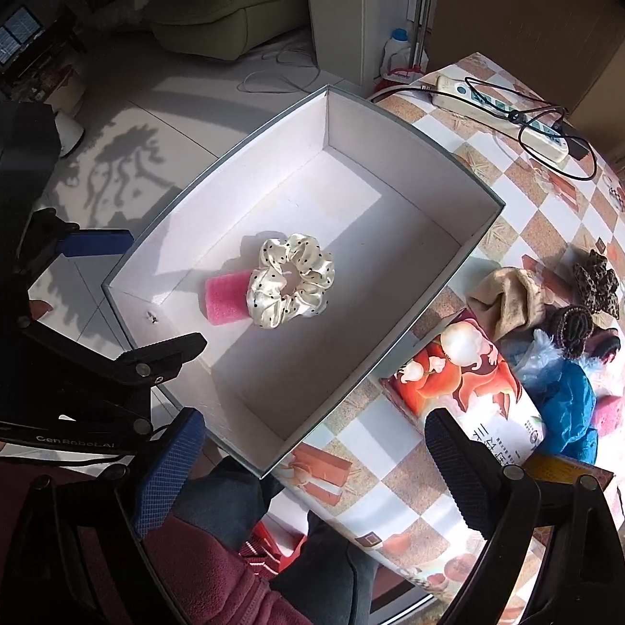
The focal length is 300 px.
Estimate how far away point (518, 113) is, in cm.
24.4
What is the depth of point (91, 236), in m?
0.147
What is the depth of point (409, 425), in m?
0.271
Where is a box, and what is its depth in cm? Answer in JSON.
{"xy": [336, 170], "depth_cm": 30.5}
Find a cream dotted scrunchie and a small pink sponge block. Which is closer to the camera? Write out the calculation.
Cream dotted scrunchie: at (269, 309), depth ≈ 24.9 cm
Small pink sponge block: at (224, 292), depth ≈ 27.5 cm
Depths: 24.9 < 27.5
Closer to the camera: cream dotted scrunchie
